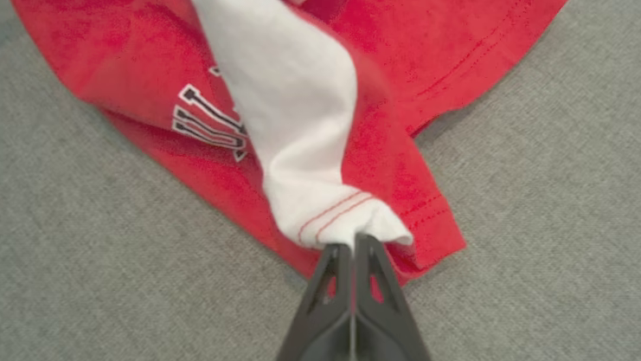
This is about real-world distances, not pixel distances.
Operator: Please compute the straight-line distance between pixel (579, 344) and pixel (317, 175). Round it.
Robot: 11 cm
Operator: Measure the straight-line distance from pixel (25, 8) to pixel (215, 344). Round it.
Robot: 14 cm
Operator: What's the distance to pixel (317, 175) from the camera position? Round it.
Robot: 11 cm
